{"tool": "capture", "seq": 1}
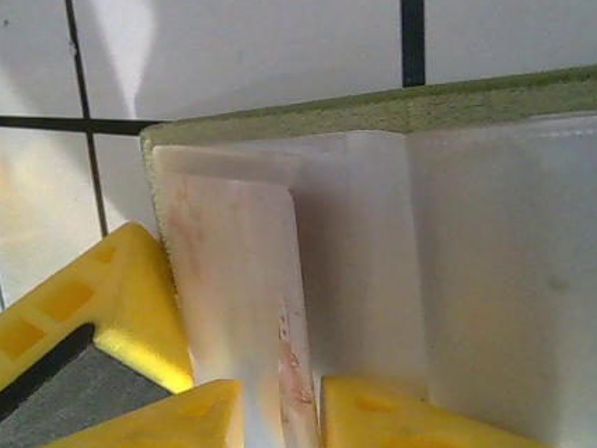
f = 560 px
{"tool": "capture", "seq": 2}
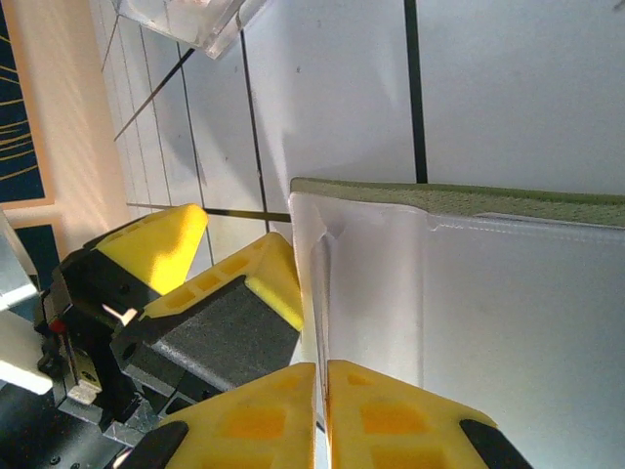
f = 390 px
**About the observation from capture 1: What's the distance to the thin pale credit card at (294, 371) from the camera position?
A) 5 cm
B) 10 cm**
B)

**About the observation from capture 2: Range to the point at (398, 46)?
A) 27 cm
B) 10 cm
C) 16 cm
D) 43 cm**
B)

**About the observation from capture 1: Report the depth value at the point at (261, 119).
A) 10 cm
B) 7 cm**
A)

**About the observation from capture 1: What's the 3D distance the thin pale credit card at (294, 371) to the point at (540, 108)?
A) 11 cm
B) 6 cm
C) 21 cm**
B)

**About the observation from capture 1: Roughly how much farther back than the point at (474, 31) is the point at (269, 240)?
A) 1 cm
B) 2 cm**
B)

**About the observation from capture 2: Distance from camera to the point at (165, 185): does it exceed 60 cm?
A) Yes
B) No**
B)

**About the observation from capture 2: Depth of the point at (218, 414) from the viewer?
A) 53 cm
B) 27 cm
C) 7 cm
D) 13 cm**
C)

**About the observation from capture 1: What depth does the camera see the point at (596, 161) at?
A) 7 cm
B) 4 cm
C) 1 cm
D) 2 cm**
A)

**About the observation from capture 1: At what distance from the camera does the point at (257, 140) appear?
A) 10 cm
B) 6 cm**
A)

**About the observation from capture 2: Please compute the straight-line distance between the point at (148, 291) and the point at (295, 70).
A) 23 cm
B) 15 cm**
B)

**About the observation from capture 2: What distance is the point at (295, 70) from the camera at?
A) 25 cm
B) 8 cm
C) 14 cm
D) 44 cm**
C)

